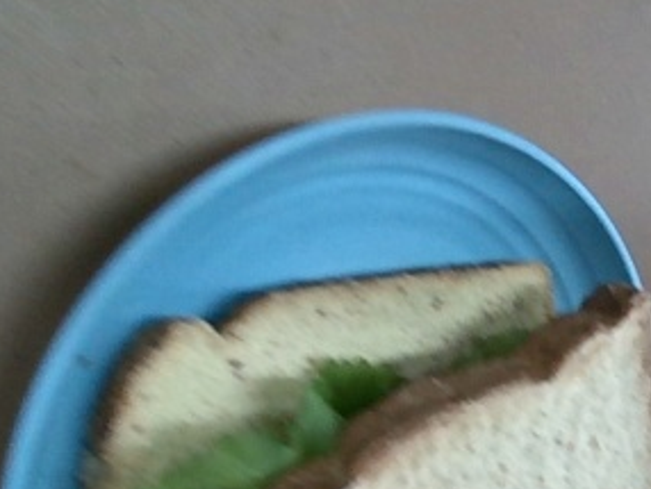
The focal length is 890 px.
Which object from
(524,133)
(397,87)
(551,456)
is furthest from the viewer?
(524,133)

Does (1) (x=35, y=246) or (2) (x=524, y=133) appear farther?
(2) (x=524, y=133)

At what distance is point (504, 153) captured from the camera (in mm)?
236

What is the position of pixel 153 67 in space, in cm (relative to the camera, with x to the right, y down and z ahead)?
(-3.8, -4.0, 21.4)

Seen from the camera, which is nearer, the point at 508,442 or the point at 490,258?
the point at 508,442

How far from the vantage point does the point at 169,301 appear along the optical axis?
210 millimetres

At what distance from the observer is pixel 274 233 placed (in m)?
0.223

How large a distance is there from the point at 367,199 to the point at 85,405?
8.6 cm

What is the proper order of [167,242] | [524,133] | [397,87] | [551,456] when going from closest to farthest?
[167,242] → [551,456] → [397,87] → [524,133]

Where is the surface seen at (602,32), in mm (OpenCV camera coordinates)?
(88, -68, 281)

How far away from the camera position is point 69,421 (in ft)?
0.656

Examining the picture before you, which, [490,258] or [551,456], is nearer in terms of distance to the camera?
[551,456]

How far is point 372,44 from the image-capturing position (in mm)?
241

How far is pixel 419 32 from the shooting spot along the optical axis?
0.813ft

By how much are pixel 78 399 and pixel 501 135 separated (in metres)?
0.122

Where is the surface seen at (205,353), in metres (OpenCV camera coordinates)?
(-0.028, 0.026, 0.212)

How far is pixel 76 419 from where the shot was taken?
20.2cm

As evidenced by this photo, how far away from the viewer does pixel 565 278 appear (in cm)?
26.8

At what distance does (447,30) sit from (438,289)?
73mm

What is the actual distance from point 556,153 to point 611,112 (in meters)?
0.027

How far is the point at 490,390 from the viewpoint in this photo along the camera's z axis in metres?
0.215

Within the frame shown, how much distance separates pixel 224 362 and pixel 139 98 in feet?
0.208
